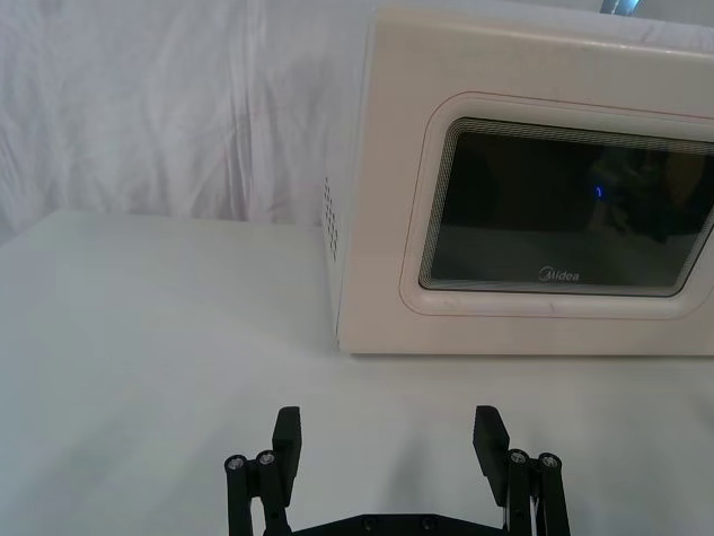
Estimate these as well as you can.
distance from camera to the door at pixel (567, 212): 32cm
camera range to the spot at pixel (18, 360): 33cm
the spot at pixel (580, 414) depth value: 33cm
the spot at pixel (424, 139) or the spot at pixel (278, 121) in front: The spot at pixel (424, 139)
how much farther the spot at pixel (465, 226) is than the spot at pixel (34, 497): 7cm
the spot at pixel (79, 456) camera depth: 26cm
direct distance the spot at pixel (580, 414)–the door at pixel (567, 212): 15cm
